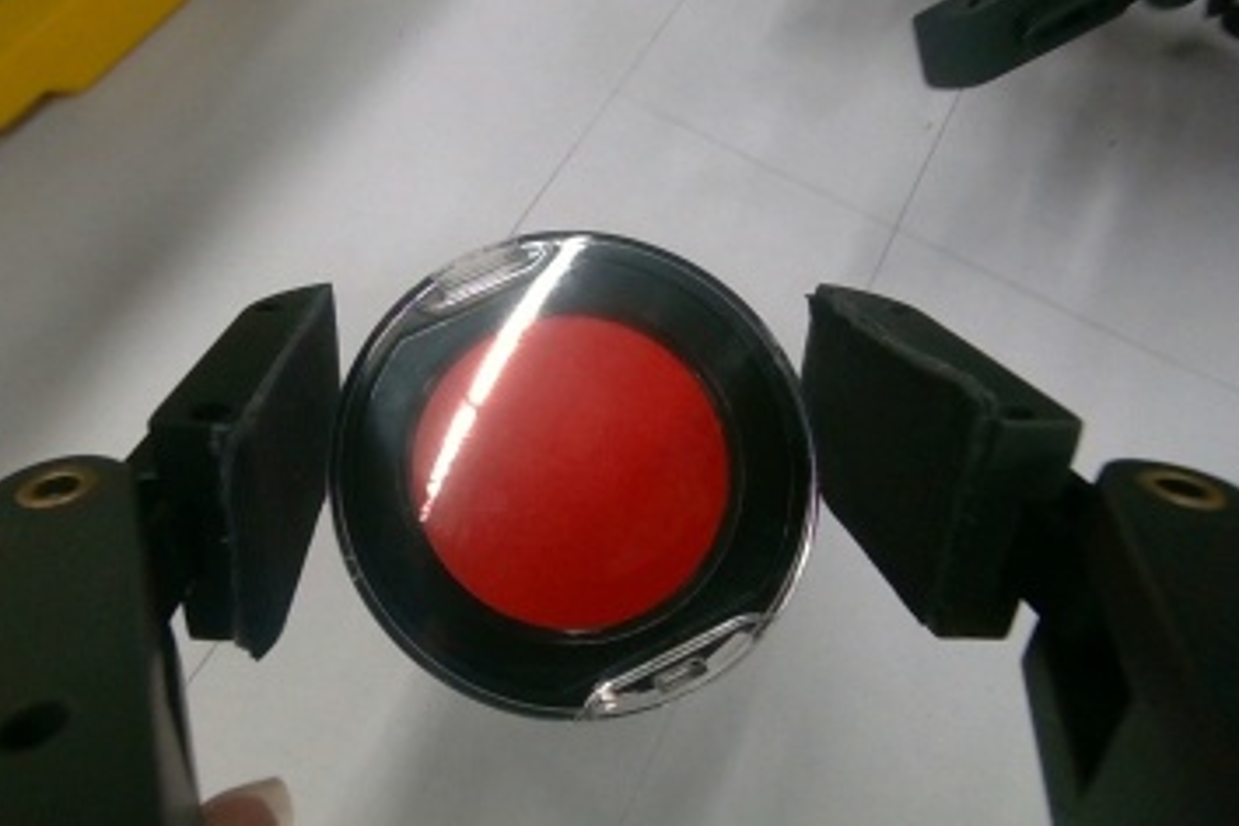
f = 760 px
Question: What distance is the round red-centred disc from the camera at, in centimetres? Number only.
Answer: 8.9

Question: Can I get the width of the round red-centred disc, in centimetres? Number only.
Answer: 3.6

